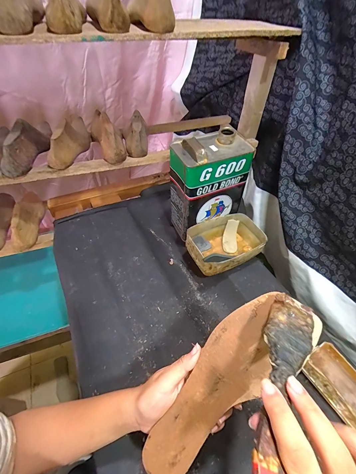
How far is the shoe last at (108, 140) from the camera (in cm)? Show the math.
Opposite edges: (95, 110), (123, 161)
True size ≈ 13.9 cm
Size in the image = √((123 - 95)² + (161 - 110)²) = 58 px
Focal length ≈ 240 px
Distance from the camera = focal length · true size / size in the image = 240 · 13.9 / 58 = 57.5 cm
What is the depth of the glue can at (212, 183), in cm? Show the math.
Opposite edges: (184, 137), (184, 241)
True size ≈ 25.7 cm
Size in the image = 241 - 137 = 104 px
Distance from the camera = focal length · true size / size in the image = 240 · 25.7 / 104 = 59.3 cm
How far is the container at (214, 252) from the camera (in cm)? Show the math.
Opposite edges: (191, 258), (257, 226)
True size ≈ 18.3 cm
Size in the image = √((257 - 191)² + (258 - 226)²) = 73 px
Distance from the camera = focal length · true size / size in the image = 240 · 18.3 / 73 = 60.2 cm
